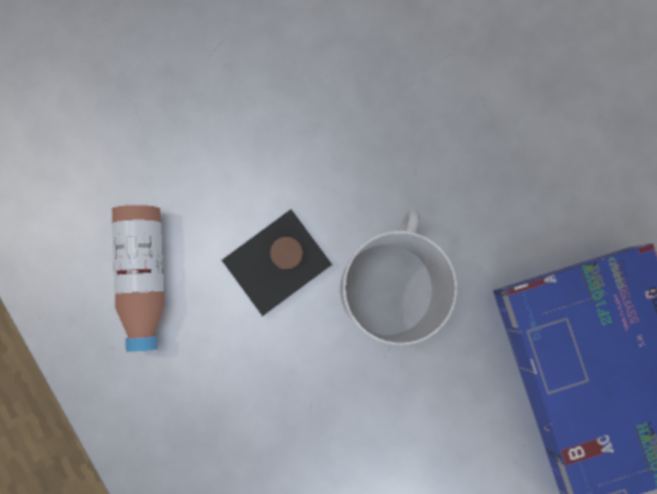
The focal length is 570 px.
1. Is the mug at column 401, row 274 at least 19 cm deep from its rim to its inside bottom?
no
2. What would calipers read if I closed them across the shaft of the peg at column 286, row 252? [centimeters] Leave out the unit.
3
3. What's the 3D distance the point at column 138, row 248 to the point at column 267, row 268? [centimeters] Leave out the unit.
13
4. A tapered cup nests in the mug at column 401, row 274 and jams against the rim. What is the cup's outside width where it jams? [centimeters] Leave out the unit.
10
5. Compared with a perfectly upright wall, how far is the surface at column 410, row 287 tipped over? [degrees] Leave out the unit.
90
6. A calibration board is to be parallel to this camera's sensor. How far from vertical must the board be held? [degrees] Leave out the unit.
84
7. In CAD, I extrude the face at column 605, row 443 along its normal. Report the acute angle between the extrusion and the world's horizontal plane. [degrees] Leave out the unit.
90
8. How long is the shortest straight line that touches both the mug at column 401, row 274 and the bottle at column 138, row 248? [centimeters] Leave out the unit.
18
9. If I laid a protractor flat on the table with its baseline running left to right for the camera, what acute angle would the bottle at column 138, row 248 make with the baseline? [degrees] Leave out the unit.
87
